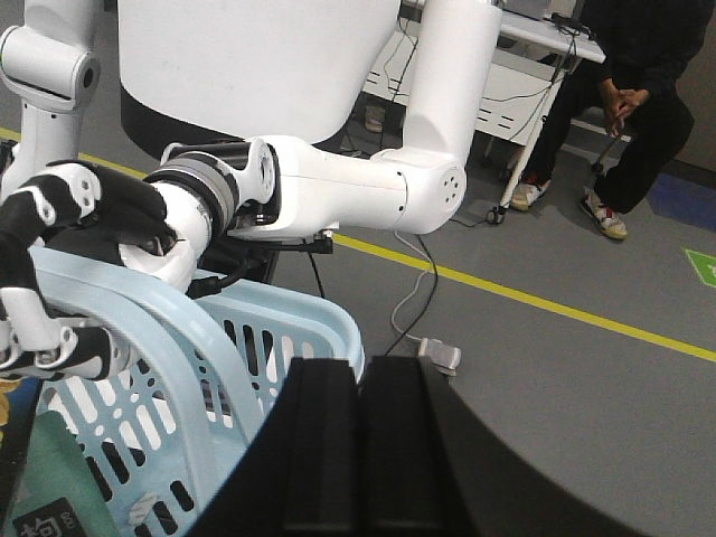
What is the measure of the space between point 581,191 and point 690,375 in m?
1.263

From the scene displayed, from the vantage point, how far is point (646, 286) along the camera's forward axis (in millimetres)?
2299

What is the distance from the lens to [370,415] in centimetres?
9.6

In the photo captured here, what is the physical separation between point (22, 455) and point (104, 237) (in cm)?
15.4

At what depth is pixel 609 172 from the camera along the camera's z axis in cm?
263.4

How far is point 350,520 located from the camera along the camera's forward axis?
7.3 centimetres

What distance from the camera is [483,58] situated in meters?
0.571

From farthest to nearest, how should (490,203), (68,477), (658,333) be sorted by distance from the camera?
(490,203) → (658,333) → (68,477)

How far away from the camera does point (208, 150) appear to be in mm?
389

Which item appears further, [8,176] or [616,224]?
[616,224]

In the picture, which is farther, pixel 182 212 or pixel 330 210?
pixel 330 210

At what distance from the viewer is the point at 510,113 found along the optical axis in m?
2.163

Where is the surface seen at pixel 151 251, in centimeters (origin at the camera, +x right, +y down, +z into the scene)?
(-10.6, 0.0, 28.4)

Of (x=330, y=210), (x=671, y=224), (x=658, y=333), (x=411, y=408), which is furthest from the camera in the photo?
(x=671, y=224)

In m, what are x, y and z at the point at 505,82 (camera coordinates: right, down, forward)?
(0.567, -0.652, 2.122)

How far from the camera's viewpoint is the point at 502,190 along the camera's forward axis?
8.752 feet

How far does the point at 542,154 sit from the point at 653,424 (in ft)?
4.222

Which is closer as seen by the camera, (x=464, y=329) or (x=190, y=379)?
(x=190, y=379)

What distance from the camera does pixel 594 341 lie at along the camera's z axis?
1.901 meters

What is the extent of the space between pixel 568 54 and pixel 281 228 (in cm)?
183.9

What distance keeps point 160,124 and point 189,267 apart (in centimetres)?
35.0

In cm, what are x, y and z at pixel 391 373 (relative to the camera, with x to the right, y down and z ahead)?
(0.7, 2.4, 10.9)

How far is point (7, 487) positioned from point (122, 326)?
0.152 meters
